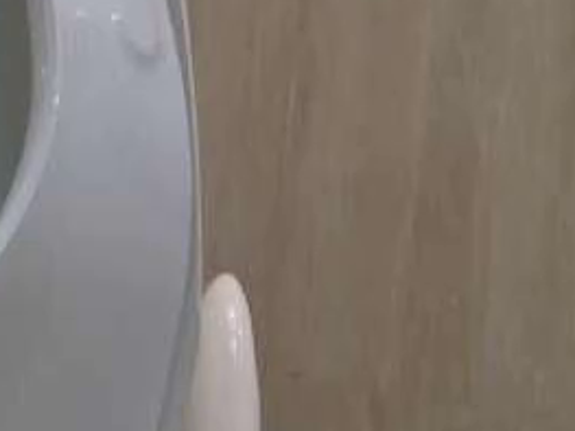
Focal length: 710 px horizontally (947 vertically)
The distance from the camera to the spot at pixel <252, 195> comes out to 63.1 centimetres.
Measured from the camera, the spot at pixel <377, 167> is 57.4 centimetres away.
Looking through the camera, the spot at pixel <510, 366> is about 50.0 centimetres away.
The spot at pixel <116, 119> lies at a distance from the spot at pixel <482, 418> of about 32.5 centimetres.
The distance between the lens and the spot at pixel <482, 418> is 50.4 centimetres.
